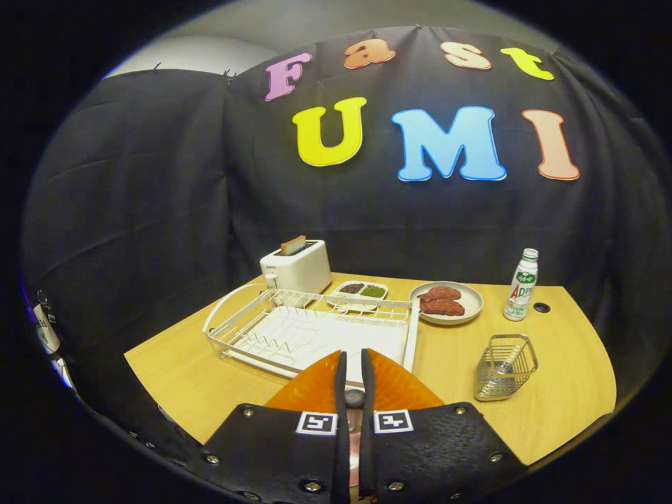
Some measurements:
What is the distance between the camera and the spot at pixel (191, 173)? 83.2 centimetres.
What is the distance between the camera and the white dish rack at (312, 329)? 50.9 centimetres.
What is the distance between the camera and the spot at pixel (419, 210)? 70.5 centimetres.
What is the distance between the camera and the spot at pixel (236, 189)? 103.7 centimetres.
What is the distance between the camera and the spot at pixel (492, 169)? 54.4 centimetres.
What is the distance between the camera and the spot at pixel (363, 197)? 78.4 centimetres.
